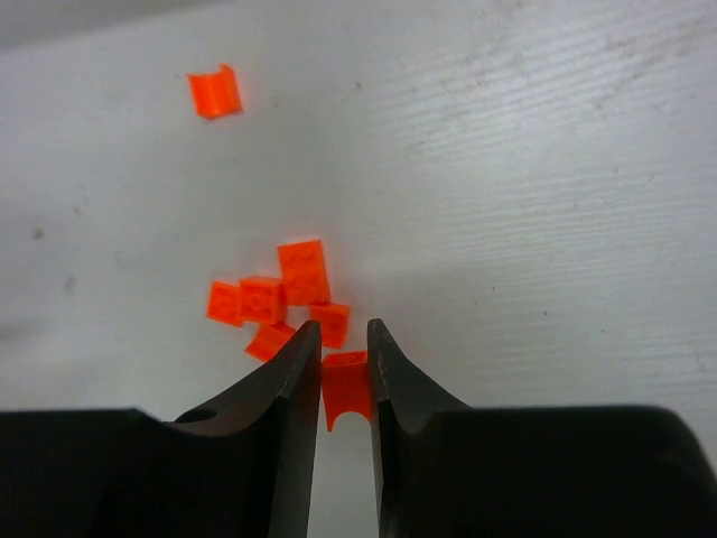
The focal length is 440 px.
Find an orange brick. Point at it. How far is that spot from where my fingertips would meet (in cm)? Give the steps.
Where the fingertips would meet: at (345, 329), depth ≈ 14.9 cm
Orange brick: at (299, 258), depth ≈ 17.1 cm
Forward = object depth − fingertip depth = 17.1 − 14.9 = 2.2 cm
Right of the fingertips ≈ -1.8 cm
Down from the fingertips ≈ -2.5 cm
Total distance = √(forward² + right² + down²) = √(2.2² + (-1.8)² + (-2.5)²) = 3.8 cm
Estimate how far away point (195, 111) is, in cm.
17.7
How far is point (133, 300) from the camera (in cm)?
19.7
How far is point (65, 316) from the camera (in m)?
0.206
